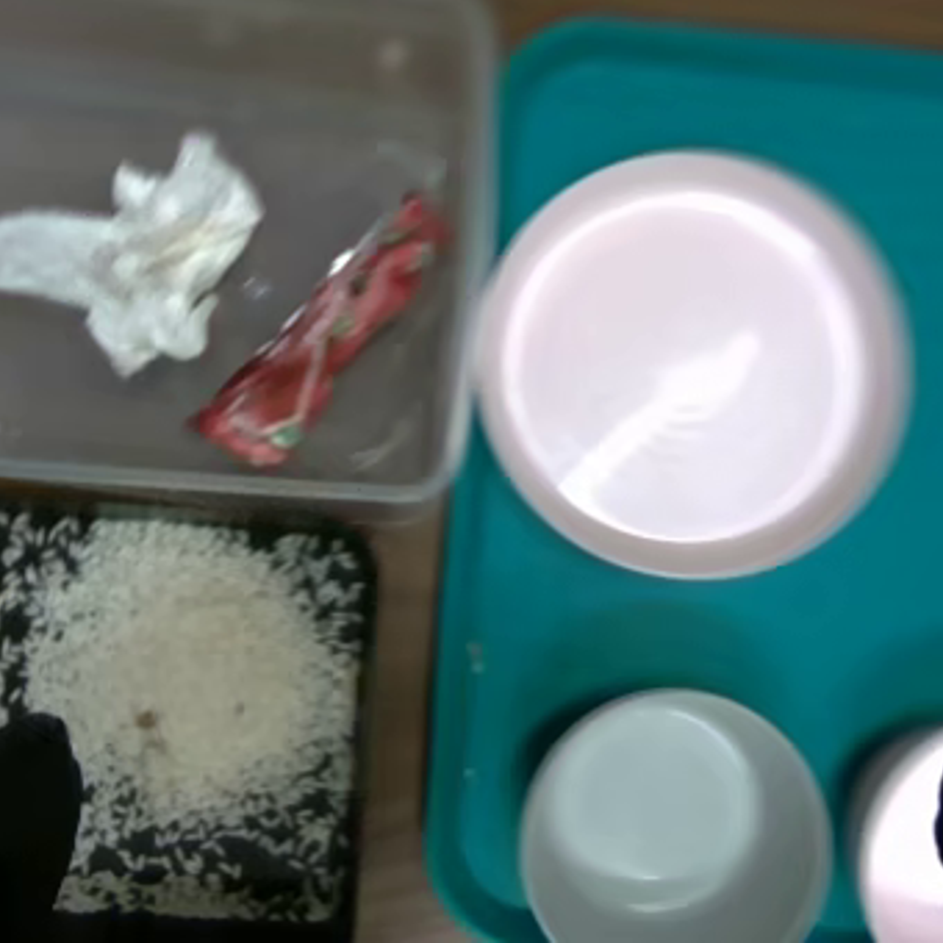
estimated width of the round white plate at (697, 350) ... 7.4 inches
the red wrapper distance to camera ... 15.0 inches
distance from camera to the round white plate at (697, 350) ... 16.1 inches
